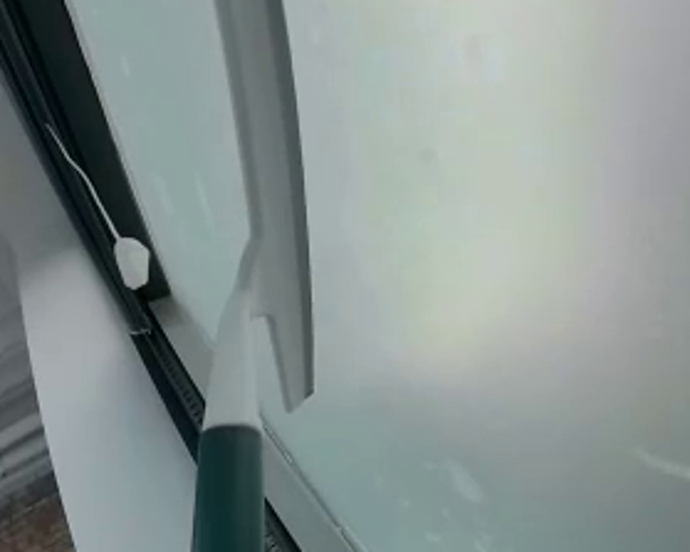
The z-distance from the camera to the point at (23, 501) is 46.2 inches.
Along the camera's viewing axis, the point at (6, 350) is 50.2 inches out.
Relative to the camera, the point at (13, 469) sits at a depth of 44.7 inches.
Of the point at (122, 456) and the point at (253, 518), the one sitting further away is the point at (122, 456).
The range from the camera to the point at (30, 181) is 37.4 inches.
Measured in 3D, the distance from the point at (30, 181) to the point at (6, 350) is 36.7 inches.
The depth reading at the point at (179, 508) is 17.0 inches.
